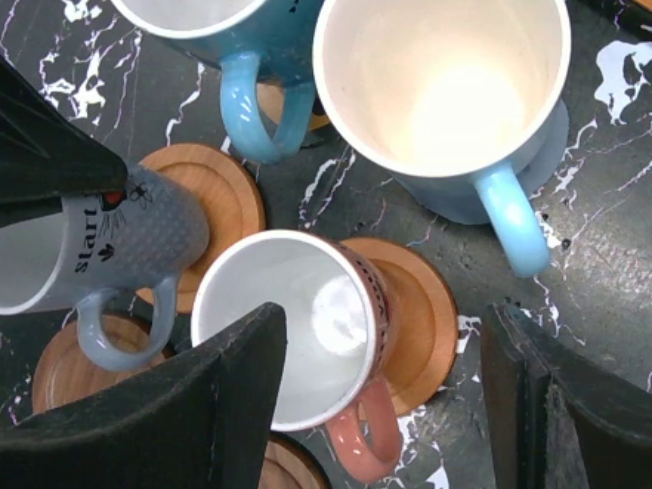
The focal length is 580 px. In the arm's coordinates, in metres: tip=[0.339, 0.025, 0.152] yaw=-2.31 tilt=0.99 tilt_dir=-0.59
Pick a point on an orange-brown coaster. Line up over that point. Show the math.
Orange-brown coaster: at (420, 361)
Spot straight below the gripper: (449, 308)
Error right in the image ≈ -0.014 m
Error up in the image ≈ -0.025 m
Image right, in the arm's axes = (cos(yaw), sin(yaw)) = (cos(-2.31), sin(-2.31)) = (-0.674, -0.739)
Image up, in the arm's axes = (-sin(yaw), cos(yaw)) = (0.739, -0.674)
Move = error right × image right + error up × image up = -0.014 × (-0.674, -0.739) + (-0.025) × (0.739, -0.674) = (-0.009, 0.027) m
Goal = tip + move = (0.339, 0.025) + (-0.009, 0.027) = (0.330, 0.052) m
Distance to move = √((-0.009)² + 0.027²) = 0.028 m
Lined up before the move (within 0.02 m)? 0.028 ≥ 0.02, so no
